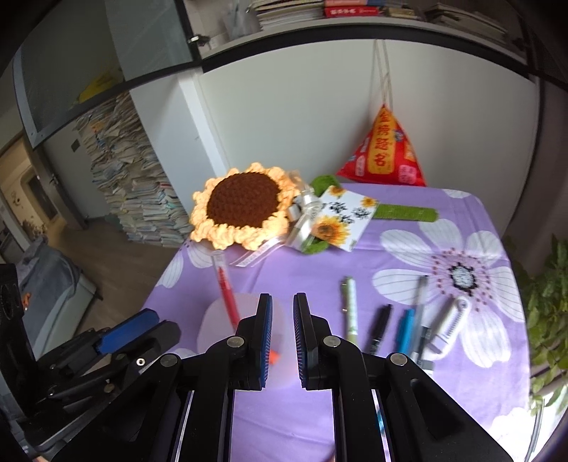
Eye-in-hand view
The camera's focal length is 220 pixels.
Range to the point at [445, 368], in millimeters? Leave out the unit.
157

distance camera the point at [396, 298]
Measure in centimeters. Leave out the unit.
23.6

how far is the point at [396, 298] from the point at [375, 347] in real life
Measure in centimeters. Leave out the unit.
7.0

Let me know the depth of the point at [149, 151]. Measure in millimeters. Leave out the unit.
759

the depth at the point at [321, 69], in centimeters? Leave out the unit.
41.0

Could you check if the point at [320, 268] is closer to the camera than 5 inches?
No.

